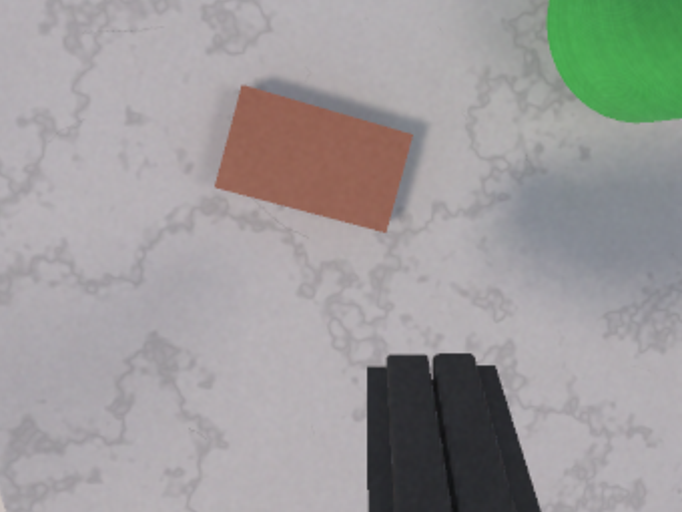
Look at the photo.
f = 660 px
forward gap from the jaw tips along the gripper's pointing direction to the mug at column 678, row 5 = 6.9 centimetres
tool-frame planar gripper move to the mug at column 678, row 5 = right 6.1 centimetres; up 5.7 centimetres
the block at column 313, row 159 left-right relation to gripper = left
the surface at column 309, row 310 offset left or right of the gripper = left 2.8 centimetres
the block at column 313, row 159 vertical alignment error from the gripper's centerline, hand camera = up 1.2 centimetres
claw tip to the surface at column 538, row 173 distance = 13.0 centimetres
